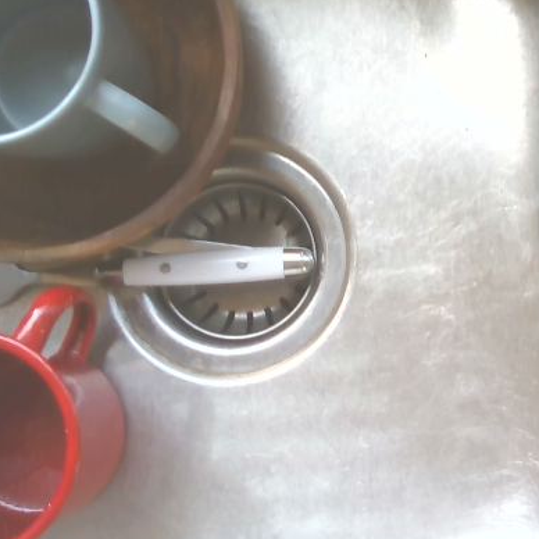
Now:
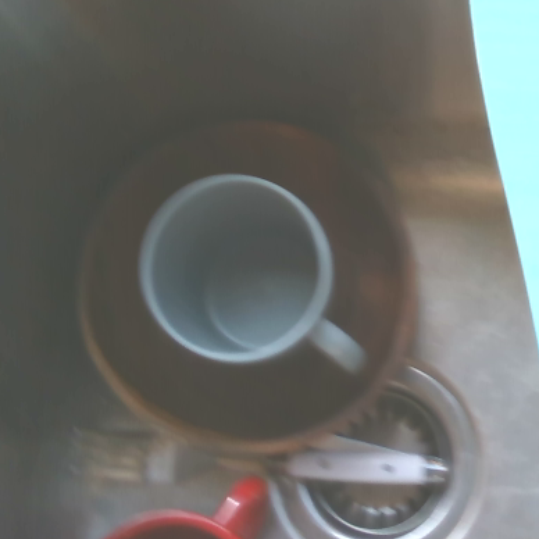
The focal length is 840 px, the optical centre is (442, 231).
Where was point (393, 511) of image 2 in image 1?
[261, 313]
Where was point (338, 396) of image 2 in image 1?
[162, 185]
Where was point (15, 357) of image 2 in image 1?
out of view
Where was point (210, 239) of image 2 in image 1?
out of view
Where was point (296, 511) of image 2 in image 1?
[142, 324]
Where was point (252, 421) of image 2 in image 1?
[61, 224]
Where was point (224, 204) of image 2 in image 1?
out of view
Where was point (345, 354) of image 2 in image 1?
[142, 127]
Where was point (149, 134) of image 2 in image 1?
out of view
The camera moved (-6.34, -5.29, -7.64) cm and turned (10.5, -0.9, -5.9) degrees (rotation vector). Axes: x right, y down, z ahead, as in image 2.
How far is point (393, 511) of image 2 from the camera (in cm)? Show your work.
Same point in image 1: (261, 313)
Lens distortion: small
With the camera's turn undone = (261, 313) rotated by (-10.5, 0.9, 5.9) degrees = (253, 453)
Parallax in x = 253 - 393 = -140 px
Pixels from centre = 253 - 442 = -189 px
Depth = (focal length * move right - pixels from centre * move ahead) / parallax = (840 * (-6.34) - (-189) * (-7.64)) / (-140) = (-5325.6 - 1443.96) / (-140) = -6769.56 / (-140) = 48.4 cm
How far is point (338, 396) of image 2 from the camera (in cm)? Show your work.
Same point in image 1: (162, 185)
Lens distortion: small
With the camera's turn undone = (162, 185) rotated by (-10.5, 0.9, 5.9) degrees = (174, 311)
Parallax in x = 174 - 338 = -164 px
Pixels from centre = 174 - 442 = -268 px
Depth = (focal length * move right - pixels from centre * move ahead) / parallax = (840 * (-6.34) - (-268) * (-7.64)) / (-164) = (-5325.6 - 2047.52) / (-164) = -7373.12 / (-164) = 45.0 cm
